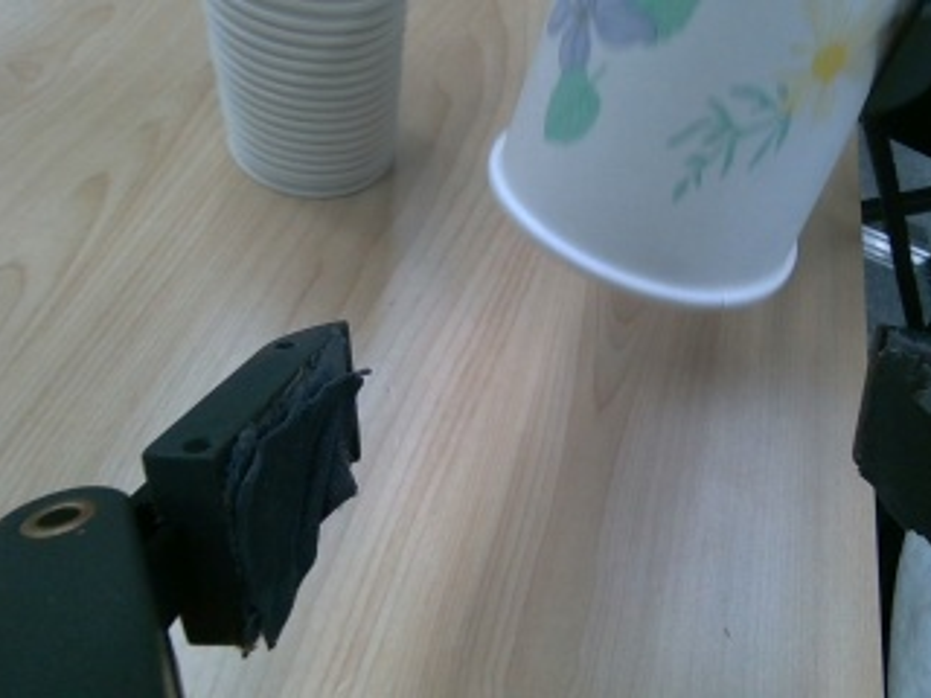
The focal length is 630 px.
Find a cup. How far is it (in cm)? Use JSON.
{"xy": [670, 143], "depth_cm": 9.8}
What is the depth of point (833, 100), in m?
0.096
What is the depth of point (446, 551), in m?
0.214
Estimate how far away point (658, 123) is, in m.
0.097
